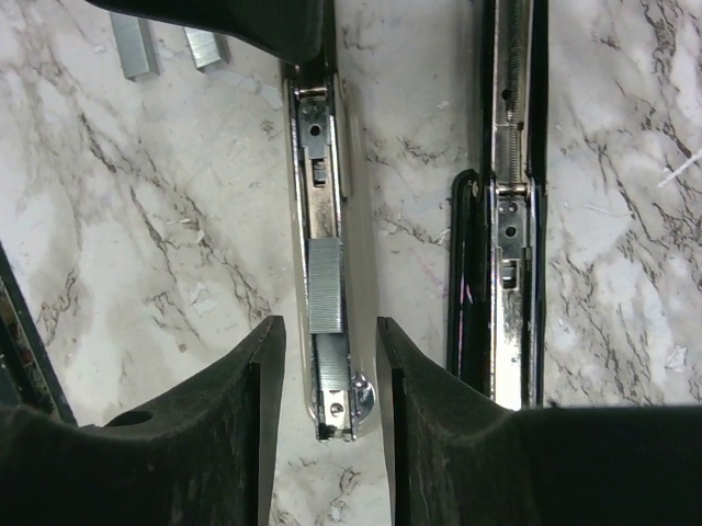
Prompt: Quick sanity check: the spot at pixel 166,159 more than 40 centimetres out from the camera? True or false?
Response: False.

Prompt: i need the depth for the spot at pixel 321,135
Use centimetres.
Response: Roughly 17.8 centimetres.

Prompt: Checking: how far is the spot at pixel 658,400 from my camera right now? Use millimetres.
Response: Roughly 199 millimetres.

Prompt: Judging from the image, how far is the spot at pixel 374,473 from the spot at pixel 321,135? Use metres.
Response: Roughly 0.153 metres.

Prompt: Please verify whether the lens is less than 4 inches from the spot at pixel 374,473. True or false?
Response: False.

